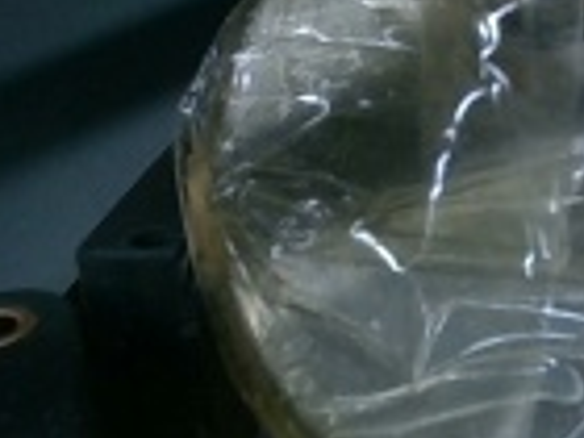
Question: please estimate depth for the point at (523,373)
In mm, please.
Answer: Roughly 70 mm from the viewpoint.

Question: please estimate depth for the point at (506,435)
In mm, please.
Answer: Roughly 68 mm from the viewpoint.

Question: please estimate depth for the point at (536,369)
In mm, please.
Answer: Roughly 70 mm from the viewpoint.

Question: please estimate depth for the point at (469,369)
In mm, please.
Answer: Roughly 71 mm from the viewpoint.

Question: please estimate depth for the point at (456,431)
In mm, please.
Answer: Roughly 69 mm from the viewpoint.

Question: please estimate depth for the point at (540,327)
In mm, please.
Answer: Roughly 71 mm from the viewpoint.

